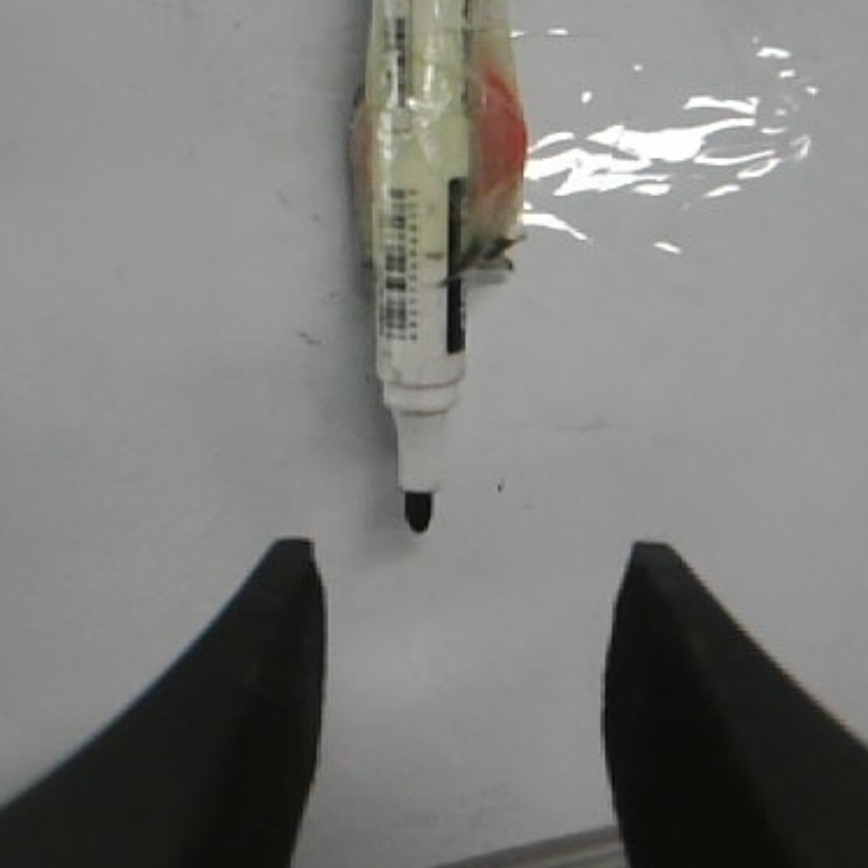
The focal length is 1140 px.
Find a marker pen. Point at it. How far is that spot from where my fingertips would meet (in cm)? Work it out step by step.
Where the fingertips would meet: at (465, 624), depth ~ 11.6 cm
Marker pen: at (417, 157), depth ~ 17.6 cm
Forward = object depth - fingertip depth = 17.6 - 11.6 = 6.0 cm
Right of the fingertips ~ -0.8 cm
Down from the fingertips ~ -5.5 cm
Total distance = sqrt(forward**2 + right**2 + down**2) = sqrt(6.0**2 + (-0.8)**2 + (-5.5)**2) = 8.2 cm
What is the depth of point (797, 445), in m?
0.216
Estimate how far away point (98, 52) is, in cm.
19.3
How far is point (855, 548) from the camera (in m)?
0.220
